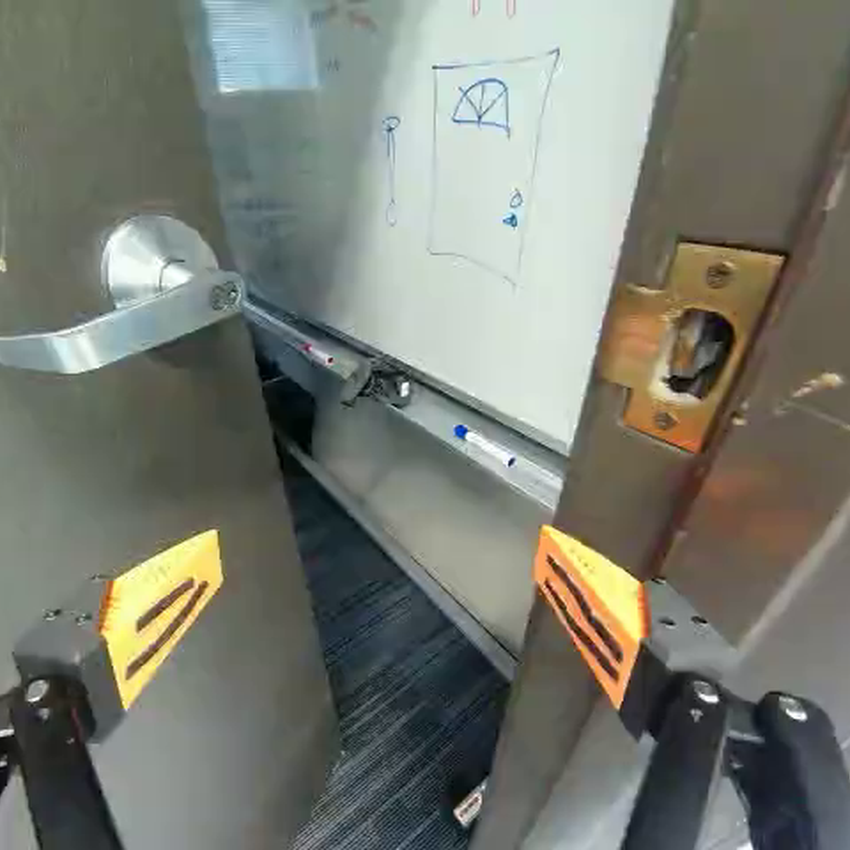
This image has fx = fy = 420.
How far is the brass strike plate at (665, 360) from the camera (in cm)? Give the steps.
Physical size ~ 7.4 cm
Edge pixels: (637, 430), (713, 246)
Size in pixels = sqrt((713 - 637)**2 + (430 - 246)**2) = 199 px
Depth = focal length * physical size / size in pixels = 420 * 7.4 / 199 = 15.6 cm
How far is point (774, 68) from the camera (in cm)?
11.6
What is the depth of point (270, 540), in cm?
52.2
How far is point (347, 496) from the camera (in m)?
1.499
